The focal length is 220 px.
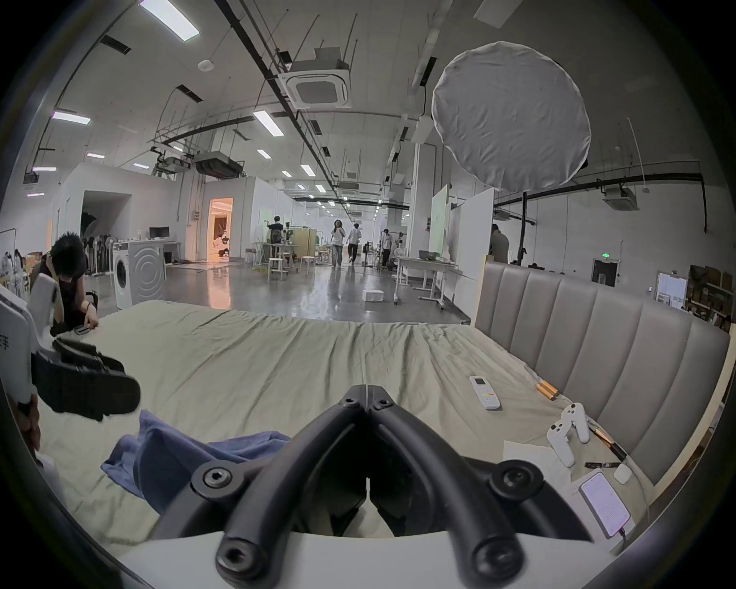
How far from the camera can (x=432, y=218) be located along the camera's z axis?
4.355 meters

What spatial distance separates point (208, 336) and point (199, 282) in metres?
4.232

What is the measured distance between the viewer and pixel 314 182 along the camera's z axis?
22.933 feet

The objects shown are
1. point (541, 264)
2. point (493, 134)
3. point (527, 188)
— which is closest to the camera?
point (493, 134)

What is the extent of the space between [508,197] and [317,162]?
24.734 ft

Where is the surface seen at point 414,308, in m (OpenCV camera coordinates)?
(0.703, 0.203, 3.250)

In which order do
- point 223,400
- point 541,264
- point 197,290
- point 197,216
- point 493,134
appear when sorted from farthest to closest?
1. point 541,264
2. point 197,216
3. point 197,290
4. point 493,134
5. point 223,400

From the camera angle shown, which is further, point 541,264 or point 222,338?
point 541,264

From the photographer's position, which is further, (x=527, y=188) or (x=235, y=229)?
(x=235, y=229)

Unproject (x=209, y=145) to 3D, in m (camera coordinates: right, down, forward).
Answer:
(-5.105, -4.797, 4.643)

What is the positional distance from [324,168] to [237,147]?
10.414 feet

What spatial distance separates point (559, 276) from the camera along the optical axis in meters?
0.546

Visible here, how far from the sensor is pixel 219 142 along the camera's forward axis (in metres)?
4.699

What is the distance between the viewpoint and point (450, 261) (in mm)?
3553

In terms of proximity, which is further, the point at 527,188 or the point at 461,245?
the point at 461,245

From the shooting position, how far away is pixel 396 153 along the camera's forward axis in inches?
240.62

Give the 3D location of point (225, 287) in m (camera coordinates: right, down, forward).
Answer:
(-2.654, -0.144, 3.494)

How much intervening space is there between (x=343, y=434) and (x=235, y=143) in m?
8.120

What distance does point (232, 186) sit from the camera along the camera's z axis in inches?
226.92

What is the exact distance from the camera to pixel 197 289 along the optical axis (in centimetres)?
316.5

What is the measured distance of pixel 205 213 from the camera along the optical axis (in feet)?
18.985

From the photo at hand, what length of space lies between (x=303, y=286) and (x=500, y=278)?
371.6 cm

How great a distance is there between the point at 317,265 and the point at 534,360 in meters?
6.568
